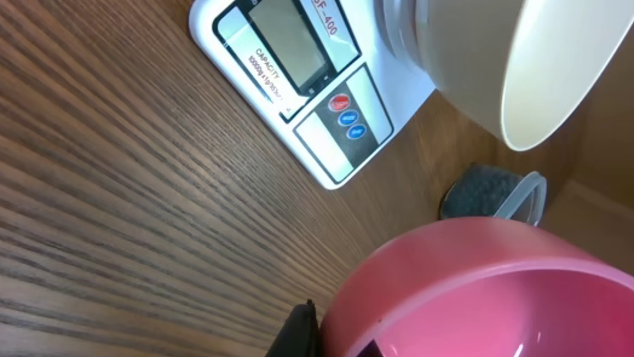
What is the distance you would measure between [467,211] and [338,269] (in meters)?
0.161

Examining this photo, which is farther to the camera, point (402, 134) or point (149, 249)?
point (402, 134)

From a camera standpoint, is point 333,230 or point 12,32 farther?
point 333,230

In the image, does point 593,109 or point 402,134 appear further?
point 593,109

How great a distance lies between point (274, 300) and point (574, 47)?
0.279 meters

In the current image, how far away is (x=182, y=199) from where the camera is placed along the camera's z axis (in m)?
0.211

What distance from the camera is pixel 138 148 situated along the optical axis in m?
0.182

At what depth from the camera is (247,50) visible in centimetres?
17.3

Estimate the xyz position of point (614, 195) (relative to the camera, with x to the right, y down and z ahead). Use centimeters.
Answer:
(64.7, 3.7, 82.7)

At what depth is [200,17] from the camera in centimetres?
15.6

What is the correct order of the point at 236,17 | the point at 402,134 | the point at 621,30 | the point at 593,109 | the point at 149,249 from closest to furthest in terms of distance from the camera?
the point at 236,17, the point at 149,249, the point at 621,30, the point at 402,134, the point at 593,109

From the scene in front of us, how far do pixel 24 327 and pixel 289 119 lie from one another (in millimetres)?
163

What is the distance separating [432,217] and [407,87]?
0.767 ft

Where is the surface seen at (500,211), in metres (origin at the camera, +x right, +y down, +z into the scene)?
(0.184, 0.033, 0.386)

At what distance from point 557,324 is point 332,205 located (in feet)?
0.718

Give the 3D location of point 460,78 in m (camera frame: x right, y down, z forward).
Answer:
(0.065, -0.046, 0.177)

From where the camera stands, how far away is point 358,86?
0.226 meters

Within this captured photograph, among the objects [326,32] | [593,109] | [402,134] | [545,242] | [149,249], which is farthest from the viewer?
[593,109]

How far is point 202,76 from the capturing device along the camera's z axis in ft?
0.607

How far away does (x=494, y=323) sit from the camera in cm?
9.8

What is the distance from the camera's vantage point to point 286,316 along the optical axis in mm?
342

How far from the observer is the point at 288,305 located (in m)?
0.335

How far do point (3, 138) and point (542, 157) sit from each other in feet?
2.271
